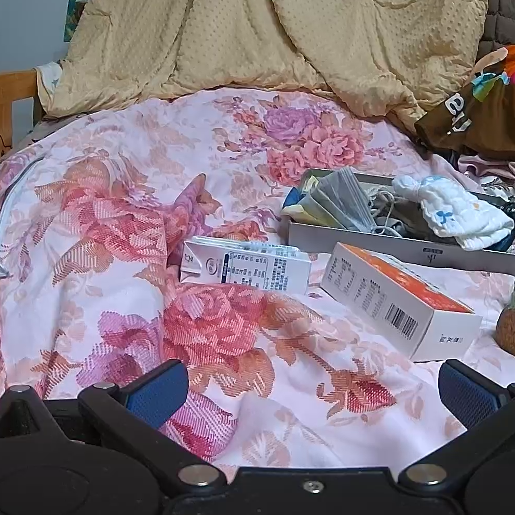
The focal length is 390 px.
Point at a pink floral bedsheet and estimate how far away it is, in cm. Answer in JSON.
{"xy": [293, 383], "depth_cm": 23.5}
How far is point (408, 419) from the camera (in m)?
0.202
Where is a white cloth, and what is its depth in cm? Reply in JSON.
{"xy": [454, 213], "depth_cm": 42.5}
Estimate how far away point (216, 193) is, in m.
0.489
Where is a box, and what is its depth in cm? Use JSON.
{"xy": [425, 325], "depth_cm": 26.8}
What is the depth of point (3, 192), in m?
0.253
